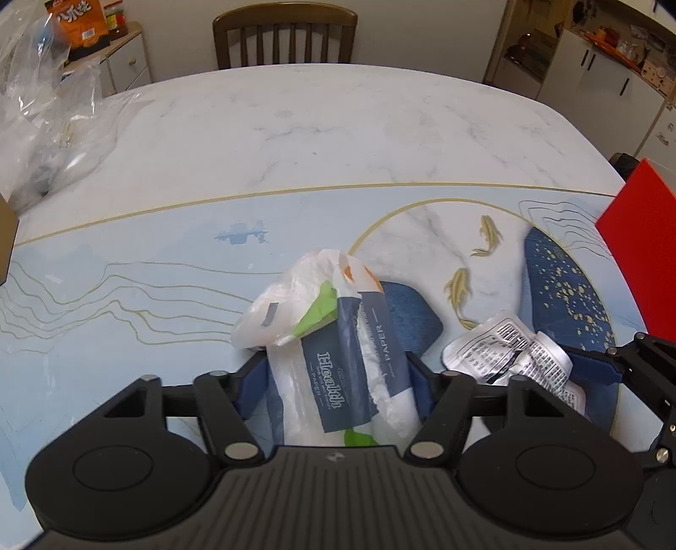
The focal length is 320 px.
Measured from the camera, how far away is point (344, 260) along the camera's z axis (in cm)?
13.6

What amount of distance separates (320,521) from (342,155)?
0.905ft

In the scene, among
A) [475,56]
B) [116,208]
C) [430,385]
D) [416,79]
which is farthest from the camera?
[475,56]

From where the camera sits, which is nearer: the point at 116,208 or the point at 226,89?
the point at 116,208

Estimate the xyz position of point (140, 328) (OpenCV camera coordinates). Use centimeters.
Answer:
(-12.1, 2.9, 16.9)

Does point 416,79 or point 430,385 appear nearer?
point 430,385

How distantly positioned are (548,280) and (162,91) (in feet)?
1.71

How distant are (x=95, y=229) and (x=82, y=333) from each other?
9.7cm

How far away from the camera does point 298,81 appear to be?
359mm

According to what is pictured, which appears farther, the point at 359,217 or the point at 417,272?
the point at 359,217

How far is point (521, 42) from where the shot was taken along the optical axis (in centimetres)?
176.0

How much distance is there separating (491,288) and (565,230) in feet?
0.46

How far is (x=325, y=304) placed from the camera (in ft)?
0.41

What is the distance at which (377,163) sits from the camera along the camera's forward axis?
0.27 metres

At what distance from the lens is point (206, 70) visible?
2.773ft

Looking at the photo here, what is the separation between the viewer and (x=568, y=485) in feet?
0.13

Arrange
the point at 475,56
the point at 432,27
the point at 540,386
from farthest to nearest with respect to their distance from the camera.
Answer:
the point at 475,56 → the point at 432,27 → the point at 540,386

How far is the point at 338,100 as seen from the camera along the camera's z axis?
0.34 m

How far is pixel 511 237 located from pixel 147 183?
0.32m

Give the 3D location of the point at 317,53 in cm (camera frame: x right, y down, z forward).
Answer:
(-5.9, -76.6, 86.4)

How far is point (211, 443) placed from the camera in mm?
62

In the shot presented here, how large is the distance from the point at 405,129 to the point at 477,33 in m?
1.05

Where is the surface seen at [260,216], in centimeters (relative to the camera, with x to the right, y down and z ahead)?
(-5.4, -4.7, 22.3)
